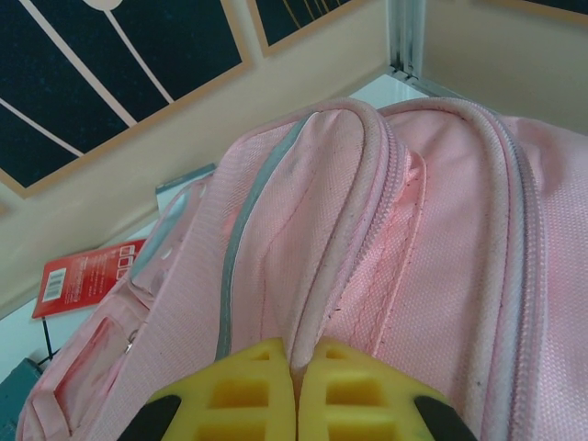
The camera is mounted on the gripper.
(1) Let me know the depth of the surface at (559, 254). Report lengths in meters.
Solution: Close to 0.100 m.
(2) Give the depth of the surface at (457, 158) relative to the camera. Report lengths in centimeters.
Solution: Approximately 12.2 cm.
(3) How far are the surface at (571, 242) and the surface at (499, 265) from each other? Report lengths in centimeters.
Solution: That's roughly 2.4 cm.
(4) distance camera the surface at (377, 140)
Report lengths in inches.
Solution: Roughly 4.3 in.
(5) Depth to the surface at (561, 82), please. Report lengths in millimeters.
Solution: Somewhere near 431 mm.
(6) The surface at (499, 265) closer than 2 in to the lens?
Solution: no
